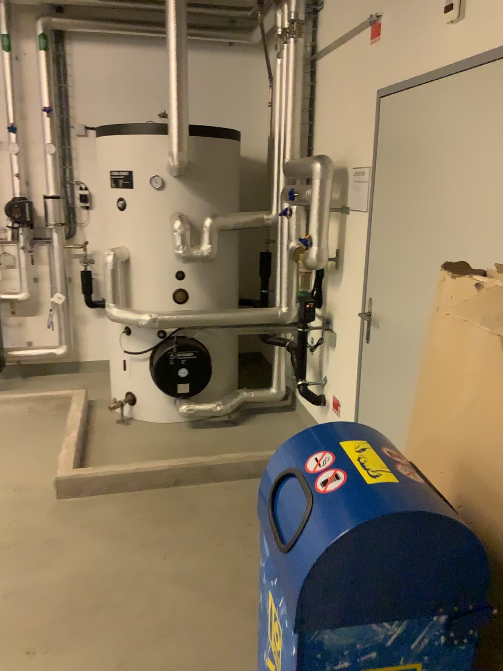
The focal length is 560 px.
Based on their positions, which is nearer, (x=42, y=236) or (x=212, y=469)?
(x=212, y=469)

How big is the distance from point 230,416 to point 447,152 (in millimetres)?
2480

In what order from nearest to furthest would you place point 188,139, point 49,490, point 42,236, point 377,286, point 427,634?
point 427,634 → point 377,286 → point 49,490 → point 188,139 → point 42,236

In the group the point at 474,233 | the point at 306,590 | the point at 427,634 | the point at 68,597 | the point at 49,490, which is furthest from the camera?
the point at 49,490

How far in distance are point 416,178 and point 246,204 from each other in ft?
9.10

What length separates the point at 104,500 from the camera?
2.90 metres

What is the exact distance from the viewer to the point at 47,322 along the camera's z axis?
4.50 metres

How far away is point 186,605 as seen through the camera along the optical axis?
219 centimetres

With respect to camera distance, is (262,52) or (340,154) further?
(262,52)

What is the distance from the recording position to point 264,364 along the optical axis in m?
4.78

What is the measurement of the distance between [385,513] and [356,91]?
2.36m

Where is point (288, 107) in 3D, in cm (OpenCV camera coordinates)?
(24, -139, 351)

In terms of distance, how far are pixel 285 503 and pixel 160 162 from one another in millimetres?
2729

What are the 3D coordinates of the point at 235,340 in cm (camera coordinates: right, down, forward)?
(-11, 9, 408)

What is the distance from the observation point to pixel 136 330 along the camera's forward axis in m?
3.79

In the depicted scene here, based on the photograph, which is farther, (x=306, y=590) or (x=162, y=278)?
(x=162, y=278)

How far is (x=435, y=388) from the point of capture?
1.45 meters

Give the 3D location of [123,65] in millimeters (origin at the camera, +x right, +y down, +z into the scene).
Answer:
(-986, -2033, 4324)

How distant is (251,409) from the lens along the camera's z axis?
4055 mm

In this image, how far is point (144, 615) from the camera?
7.02 feet

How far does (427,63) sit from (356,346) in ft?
4.53

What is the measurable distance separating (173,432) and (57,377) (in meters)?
1.37

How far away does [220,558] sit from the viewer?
8.09ft
